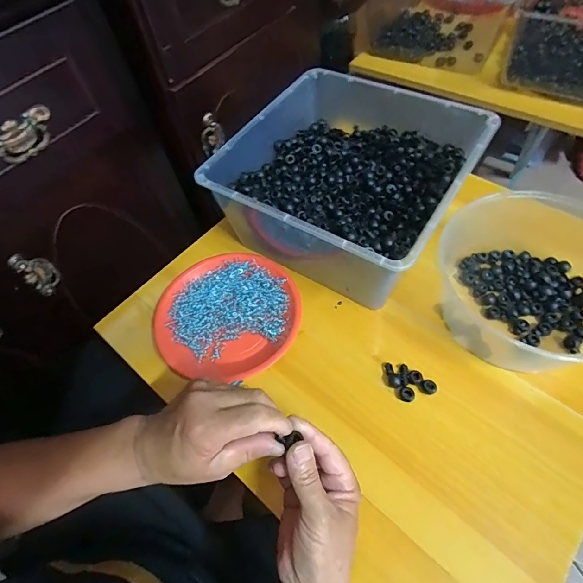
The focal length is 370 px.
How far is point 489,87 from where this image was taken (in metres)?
0.797

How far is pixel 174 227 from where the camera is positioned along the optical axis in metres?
0.770

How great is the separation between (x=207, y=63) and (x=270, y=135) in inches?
5.88

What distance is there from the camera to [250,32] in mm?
610

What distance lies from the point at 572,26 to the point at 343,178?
72.5 cm

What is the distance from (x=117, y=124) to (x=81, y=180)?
0.095 meters

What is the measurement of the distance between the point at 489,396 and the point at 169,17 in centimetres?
62.8

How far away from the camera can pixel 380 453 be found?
16.27 inches

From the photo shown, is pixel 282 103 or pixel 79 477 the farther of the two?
pixel 282 103

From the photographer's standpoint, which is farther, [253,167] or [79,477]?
[253,167]

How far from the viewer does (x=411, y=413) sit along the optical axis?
0.435 m

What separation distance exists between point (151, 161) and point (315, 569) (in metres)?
0.620

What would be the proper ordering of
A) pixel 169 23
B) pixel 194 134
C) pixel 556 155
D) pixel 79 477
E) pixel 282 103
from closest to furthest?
pixel 79 477
pixel 169 23
pixel 282 103
pixel 194 134
pixel 556 155

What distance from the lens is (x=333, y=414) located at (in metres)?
0.438

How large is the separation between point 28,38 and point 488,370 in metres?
0.647

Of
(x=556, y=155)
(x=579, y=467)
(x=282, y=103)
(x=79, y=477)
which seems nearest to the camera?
(x=79, y=477)

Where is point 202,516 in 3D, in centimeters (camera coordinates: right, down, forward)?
(-12.4, 31.2, 51.5)

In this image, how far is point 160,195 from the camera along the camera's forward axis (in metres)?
0.703

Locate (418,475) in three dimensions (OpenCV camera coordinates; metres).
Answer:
(0.138, 0.200, 0.402)

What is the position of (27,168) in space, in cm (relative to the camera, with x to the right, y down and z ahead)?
(-32.6, -15.2, 45.9)

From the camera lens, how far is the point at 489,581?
0.351 metres

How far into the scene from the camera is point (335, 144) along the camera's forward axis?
0.611 meters
